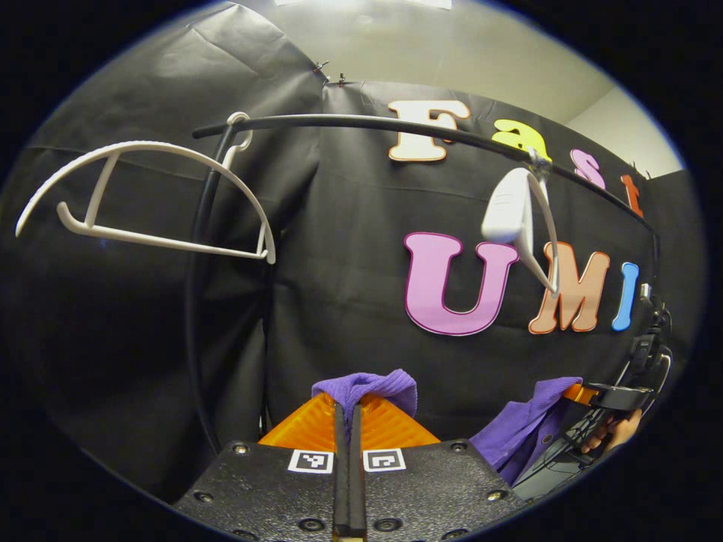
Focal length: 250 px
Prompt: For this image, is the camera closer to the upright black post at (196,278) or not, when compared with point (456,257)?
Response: yes

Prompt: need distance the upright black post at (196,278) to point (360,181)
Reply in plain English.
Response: Point (360,181) lies at a distance from the upright black post at (196,278) of about 53.5 cm.

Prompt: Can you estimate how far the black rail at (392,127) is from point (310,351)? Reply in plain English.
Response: The distance from point (310,351) to the black rail at (392,127) is 59.0 cm.

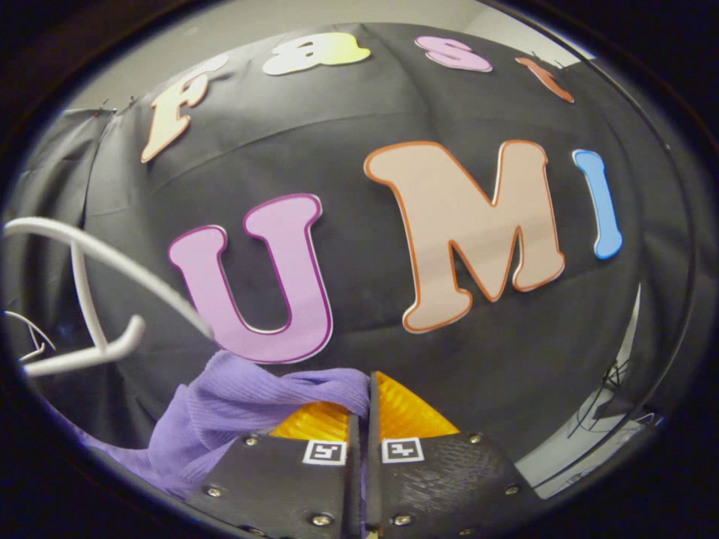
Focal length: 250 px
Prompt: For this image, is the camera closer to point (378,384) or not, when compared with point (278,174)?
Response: yes

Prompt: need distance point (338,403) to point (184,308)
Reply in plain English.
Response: Point (184,308) lies at a distance from point (338,403) of about 39.4 cm.

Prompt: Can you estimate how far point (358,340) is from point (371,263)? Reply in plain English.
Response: The distance from point (371,263) to point (358,340) is 13.3 cm.

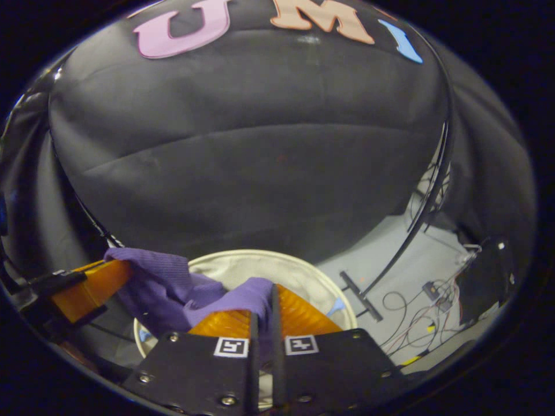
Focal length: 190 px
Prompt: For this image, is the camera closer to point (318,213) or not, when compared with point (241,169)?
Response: no

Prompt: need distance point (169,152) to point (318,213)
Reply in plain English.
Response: Point (318,213) lies at a distance from point (169,152) of about 51.4 cm.

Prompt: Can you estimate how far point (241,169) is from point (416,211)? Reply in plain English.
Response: The distance from point (416,211) to point (241,169) is 137.2 cm.

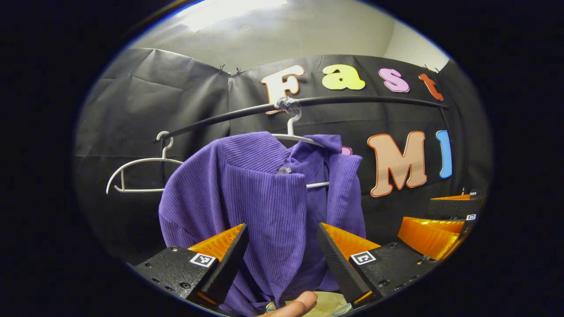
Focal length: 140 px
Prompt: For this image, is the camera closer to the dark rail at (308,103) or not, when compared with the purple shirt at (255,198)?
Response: no

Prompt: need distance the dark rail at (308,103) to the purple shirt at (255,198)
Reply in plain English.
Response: The purple shirt at (255,198) lies at a distance from the dark rail at (308,103) of about 20.3 cm.

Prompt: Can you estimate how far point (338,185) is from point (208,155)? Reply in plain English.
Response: The distance from point (208,155) to point (338,185) is 19.0 cm.

